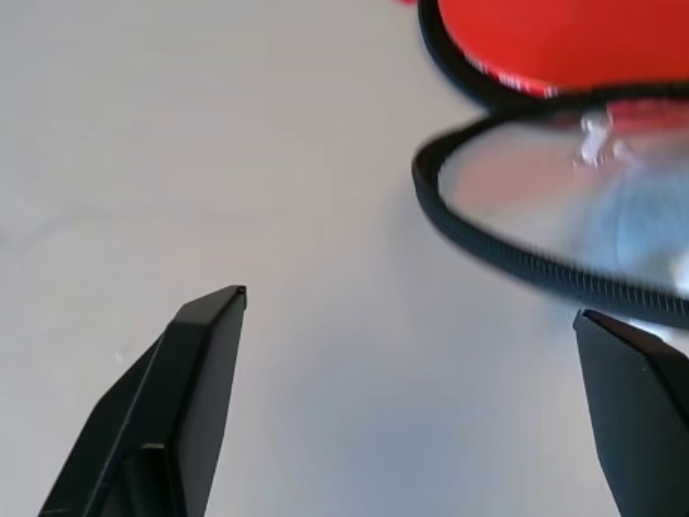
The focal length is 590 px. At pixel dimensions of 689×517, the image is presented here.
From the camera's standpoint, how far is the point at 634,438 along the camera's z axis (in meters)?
0.10

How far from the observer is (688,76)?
0.26 m

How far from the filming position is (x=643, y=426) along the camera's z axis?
0.312 ft

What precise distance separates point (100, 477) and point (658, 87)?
27.8 centimetres

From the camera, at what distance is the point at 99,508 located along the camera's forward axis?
0.07 metres

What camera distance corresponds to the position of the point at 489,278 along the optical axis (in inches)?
10.70

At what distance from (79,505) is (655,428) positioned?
8.4 centimetres

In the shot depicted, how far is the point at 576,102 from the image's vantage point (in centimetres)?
27.7

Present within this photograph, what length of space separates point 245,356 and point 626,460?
0.712 ft

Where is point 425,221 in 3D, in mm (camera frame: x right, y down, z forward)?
(40, -17, 289)

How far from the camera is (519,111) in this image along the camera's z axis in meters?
0.29

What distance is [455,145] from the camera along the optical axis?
11.72 inches

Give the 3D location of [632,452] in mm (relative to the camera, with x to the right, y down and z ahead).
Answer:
(50, 33, 98)

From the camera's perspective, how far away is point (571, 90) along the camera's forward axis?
277 mm

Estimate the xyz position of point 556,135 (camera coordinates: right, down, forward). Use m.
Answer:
(0.103, -0.060, 0.286)
